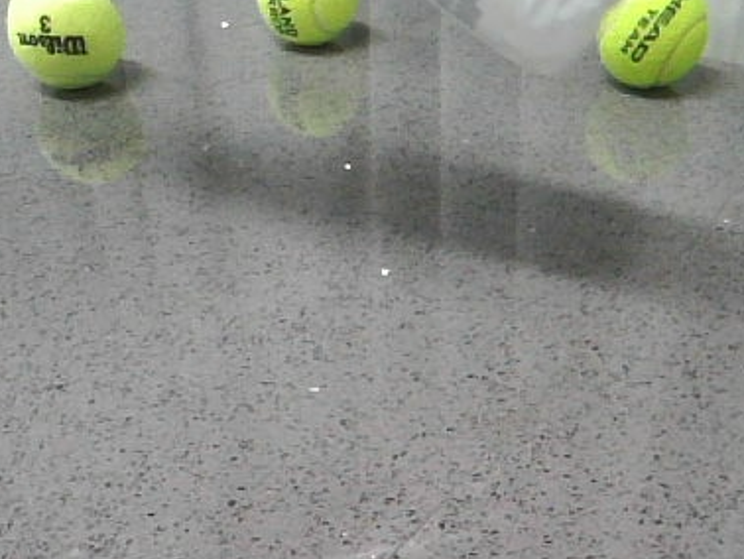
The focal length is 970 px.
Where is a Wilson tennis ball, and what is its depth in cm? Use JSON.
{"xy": [652, 36], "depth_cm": 57.5}
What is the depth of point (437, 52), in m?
0.663
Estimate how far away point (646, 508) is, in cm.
34.1
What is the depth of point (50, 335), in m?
0.418
